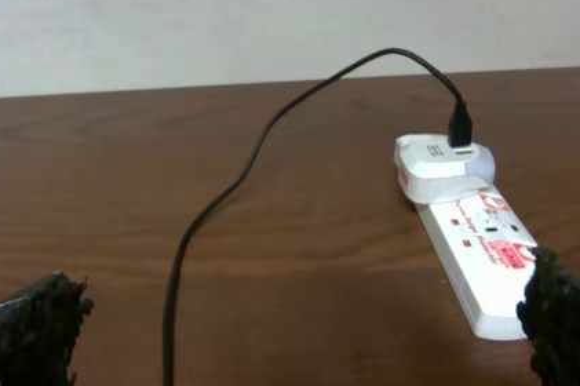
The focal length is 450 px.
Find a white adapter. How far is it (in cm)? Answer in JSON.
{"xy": [482, 241], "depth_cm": 30.5}
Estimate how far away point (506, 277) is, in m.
0.28
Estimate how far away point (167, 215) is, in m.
0.39
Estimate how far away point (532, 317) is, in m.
0.09
